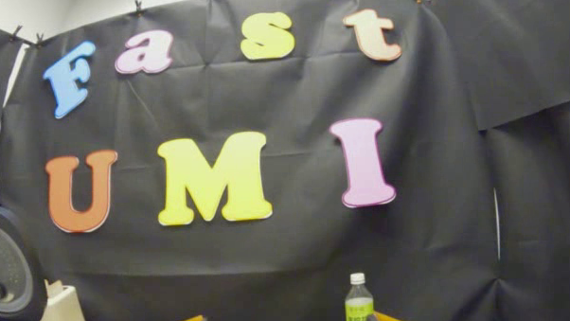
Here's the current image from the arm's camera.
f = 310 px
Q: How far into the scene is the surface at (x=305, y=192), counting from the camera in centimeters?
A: 91.6
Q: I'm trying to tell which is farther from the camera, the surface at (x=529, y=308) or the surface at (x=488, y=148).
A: surface at (x=488, y=148)
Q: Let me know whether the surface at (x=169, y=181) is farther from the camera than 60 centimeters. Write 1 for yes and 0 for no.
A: 1
